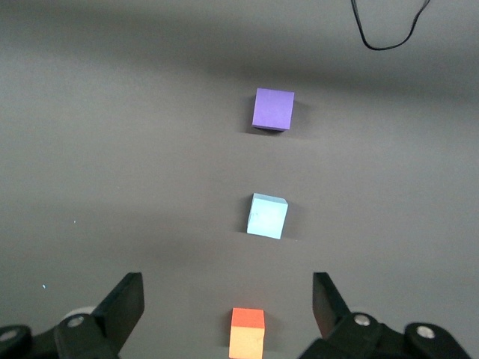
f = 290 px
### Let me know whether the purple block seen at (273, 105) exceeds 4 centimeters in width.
yep

